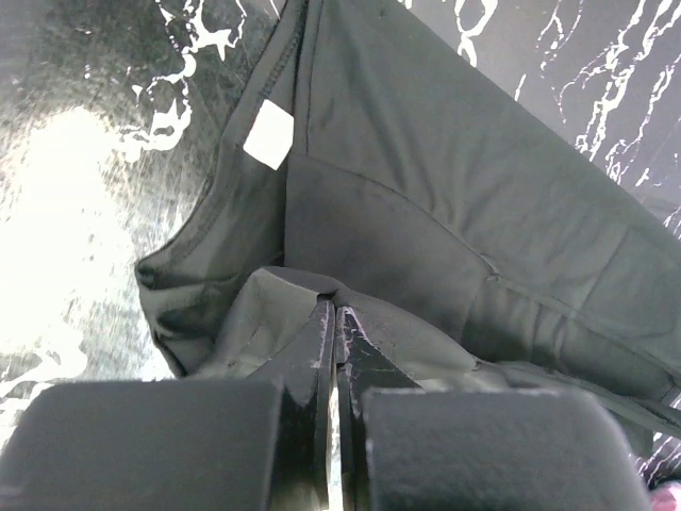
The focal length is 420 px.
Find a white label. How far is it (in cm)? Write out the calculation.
Location: (268, 144)
Edge pixels: (259, 160), (284, 110)
Size in pixels = sqrt((284 - 259)**2 + (160 - 110)**2) = 56 px
True size ~ 3.1 cm
Distance = focal length * true size / size in pixels = 420 * 3.1 / 56 = 23.2 cm
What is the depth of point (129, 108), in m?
0.21
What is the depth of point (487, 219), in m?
0.31
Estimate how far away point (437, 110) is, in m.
0.27
